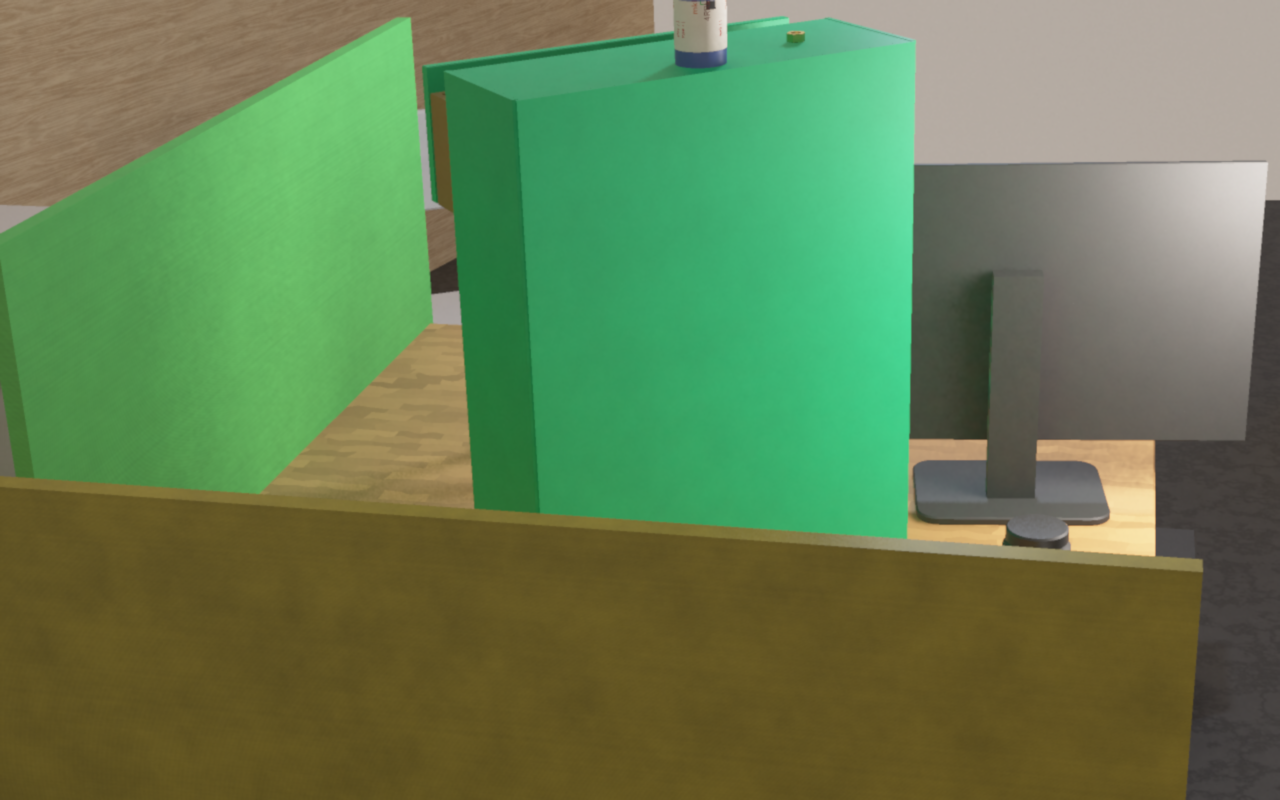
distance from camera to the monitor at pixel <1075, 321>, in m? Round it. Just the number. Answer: 2.3
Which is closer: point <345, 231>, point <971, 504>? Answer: point <971, 504>
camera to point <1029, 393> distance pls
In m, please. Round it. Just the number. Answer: 2.3
